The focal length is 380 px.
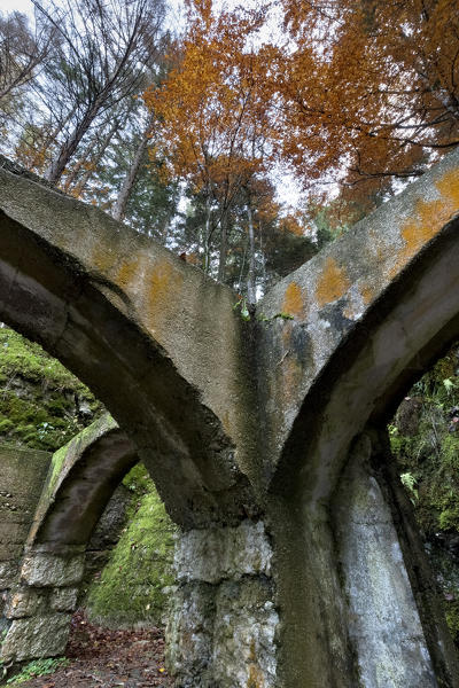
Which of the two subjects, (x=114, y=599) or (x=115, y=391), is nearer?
(x=115, y=391)

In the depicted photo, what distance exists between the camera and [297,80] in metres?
6.30

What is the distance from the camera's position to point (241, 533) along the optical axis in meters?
1.86

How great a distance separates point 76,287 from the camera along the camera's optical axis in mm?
1631

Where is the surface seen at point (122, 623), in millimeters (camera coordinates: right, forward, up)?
(-1530, 5414, -3984)

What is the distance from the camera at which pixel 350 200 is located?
7.77m

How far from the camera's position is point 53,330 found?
5.90ft

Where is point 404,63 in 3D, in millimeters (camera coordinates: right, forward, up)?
(2524, 5477, 4046)

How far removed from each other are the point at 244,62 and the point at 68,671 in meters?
9.58

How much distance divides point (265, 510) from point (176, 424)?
1.95 ft

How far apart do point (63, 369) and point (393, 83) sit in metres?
7.88

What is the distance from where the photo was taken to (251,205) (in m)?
10.1

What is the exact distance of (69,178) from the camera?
758 cm

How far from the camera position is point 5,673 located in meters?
4.37

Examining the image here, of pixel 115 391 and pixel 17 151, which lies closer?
pixel 115 391

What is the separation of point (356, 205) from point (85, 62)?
19.8 feet

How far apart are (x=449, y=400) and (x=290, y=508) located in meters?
2.70

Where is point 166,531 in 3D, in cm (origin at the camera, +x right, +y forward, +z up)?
(-97, 589, -291)

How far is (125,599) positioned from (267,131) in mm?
7710

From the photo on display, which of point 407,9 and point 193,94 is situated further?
point 193,94

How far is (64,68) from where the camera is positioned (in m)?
4.94

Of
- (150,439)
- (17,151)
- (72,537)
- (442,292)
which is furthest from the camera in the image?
(17,151)

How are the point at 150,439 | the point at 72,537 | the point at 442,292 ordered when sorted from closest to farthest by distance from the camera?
the point at 442,292, the point at 150,439, the point at 72,537
